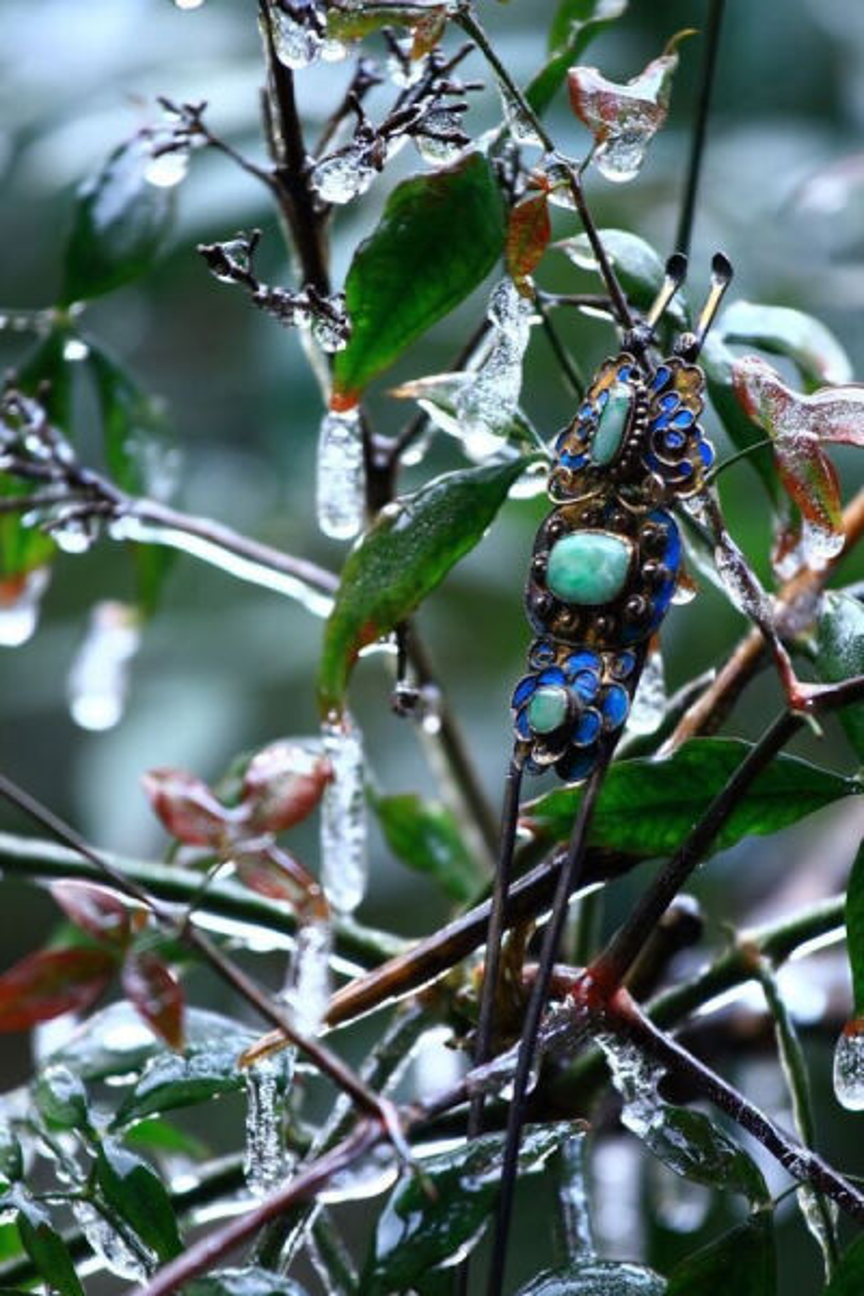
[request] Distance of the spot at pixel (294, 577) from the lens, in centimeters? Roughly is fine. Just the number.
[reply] 48
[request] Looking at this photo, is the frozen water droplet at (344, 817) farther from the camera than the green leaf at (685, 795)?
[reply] Yes
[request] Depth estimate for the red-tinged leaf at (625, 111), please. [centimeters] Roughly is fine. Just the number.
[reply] 36
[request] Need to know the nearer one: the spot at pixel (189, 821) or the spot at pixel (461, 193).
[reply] spot at pixel (461, 193)
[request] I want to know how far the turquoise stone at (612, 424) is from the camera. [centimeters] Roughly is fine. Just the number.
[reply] 35
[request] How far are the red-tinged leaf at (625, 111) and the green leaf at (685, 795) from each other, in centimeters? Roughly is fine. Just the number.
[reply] 10
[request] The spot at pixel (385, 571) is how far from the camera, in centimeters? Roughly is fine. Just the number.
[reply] 37
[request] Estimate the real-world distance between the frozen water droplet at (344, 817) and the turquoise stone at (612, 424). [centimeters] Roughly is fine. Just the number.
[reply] 12
